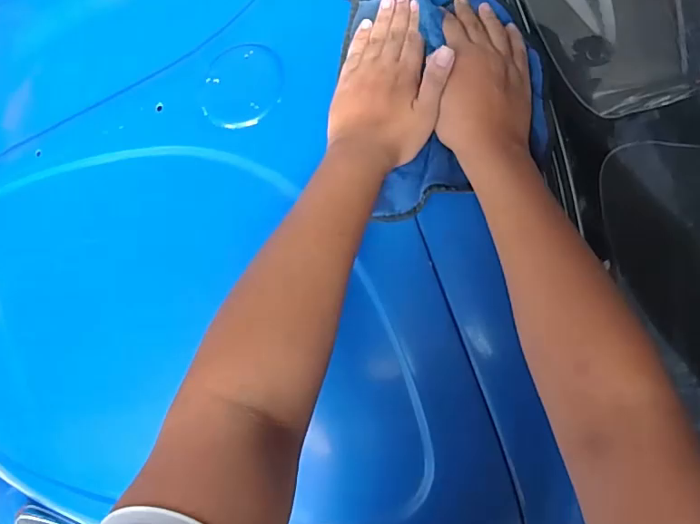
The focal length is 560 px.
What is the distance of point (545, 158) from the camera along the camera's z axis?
488mm

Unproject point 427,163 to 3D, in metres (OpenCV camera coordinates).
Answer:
(0.072, -0.091, 0.507)

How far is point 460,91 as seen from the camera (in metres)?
0.464

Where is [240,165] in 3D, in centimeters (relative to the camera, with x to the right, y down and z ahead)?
(-11.2, -9.7, 55.3)

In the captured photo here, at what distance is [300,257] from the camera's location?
1.190 feet

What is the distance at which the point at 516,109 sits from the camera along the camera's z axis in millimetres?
469

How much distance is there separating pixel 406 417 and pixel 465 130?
27.9 cm

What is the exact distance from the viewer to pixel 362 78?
50.2 cm

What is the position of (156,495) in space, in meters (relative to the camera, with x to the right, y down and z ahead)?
(-0.105, 0.126, 0.268)

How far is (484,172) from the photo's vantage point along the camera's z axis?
45.2cm

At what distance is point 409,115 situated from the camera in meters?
0.474

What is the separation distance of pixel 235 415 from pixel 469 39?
38.3 centimetres

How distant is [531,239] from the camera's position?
0.386 metres

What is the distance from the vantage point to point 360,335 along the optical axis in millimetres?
565
